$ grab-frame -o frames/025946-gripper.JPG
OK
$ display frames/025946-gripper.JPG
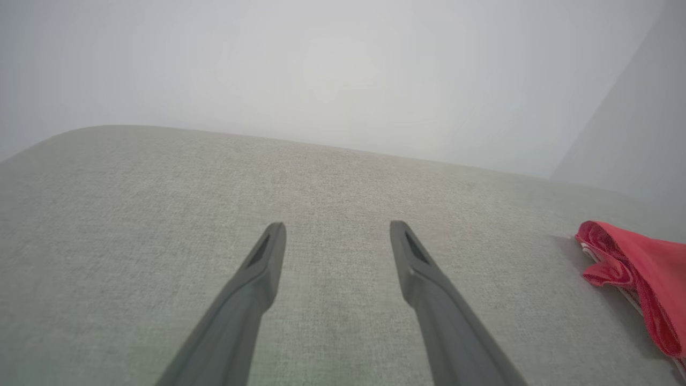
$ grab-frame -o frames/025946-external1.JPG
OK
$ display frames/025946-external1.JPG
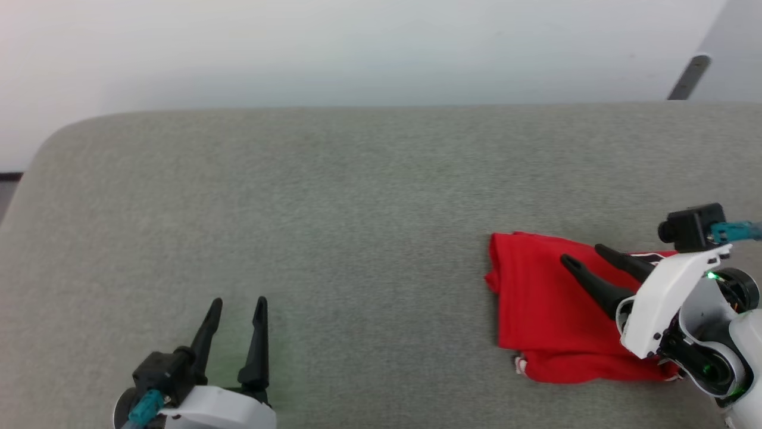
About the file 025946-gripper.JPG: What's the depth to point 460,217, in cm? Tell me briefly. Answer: Depth: 28.2 cm.
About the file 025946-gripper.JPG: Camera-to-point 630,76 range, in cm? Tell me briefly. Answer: Depth: 52.7 cm.
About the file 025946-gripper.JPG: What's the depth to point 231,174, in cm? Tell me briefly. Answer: 28.8 cm from the camera.
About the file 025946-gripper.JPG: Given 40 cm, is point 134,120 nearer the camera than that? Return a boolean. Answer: false
